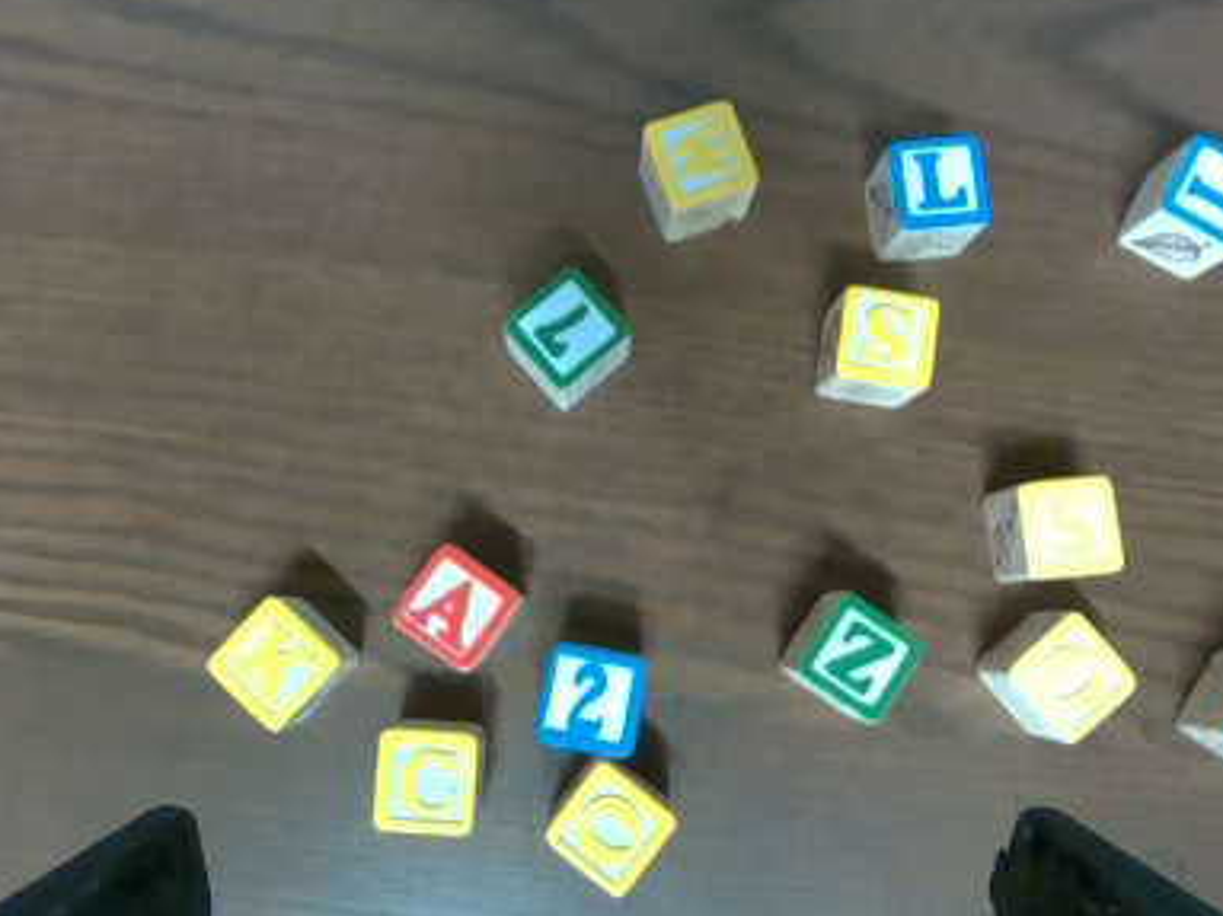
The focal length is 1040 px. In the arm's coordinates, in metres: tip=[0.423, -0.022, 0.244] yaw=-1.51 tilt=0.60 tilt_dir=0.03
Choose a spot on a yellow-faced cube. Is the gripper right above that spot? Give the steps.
Yellow-faced cube: pixel (617, 821)
Going straight down, the gripper lands at: (568, 722)
Error right in the image ≈ 0.015 m
Error up in the image ≈ -0.029 m
Image right, in the arm's axes = (cos(yaw), sin(yaw)) = (cos(-1.51), sin(-1.51)) = (0.061, -0.998)
Image up, in the arm's axes = (-sin(yaw), cos(yaw)) = (0.998, 0.061)
Move = error right × image right + error up × image up = 0.015 × (0.061, -0.998) + (-0.029) × (0.998, 0.061) = (-0.028, -0.017) m
Goal = tip + move = (0.423, -0.022) + (-0.028, -0.017) = (0.395, -0.039) m
Distance to move = √((-0.028)² + (-0.017)²) = 0.033 m
Lined up (within 0.02 m)? 0.033 ≥ 0.02, so no
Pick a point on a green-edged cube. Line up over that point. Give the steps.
Green-edged cube: pixel (566, 327)
Going straight down, the gripper lands at: (568, 722)
Error right in the image ≈ -0.003 m
Error up in the image ≈ 0.121 m
Image right, in the arm's axes = (cos(yaw), sin(yaw)) = (cos(-1.51), sin(-1.51)) = (0.061, -0.998)
Image up, in the arm's axes = (-sin(yaw), cos(yaw)) = (0.998, 0.061)
Move = error right × image right + error up × image up = -0.003 × (0.061, -0.998) + 0.121 × (0.998, 0.061) = (0.121, 0.010) m
Goal = tip + move = (0.423, -0.022) + (0.121, 0.010) = (0.544, -0.012) m
Distance to move = √(0.121² + 0.010²) = 0.121 m
Lined up already (within 0.02 m)? 0.121 ≥ 0.02, so no
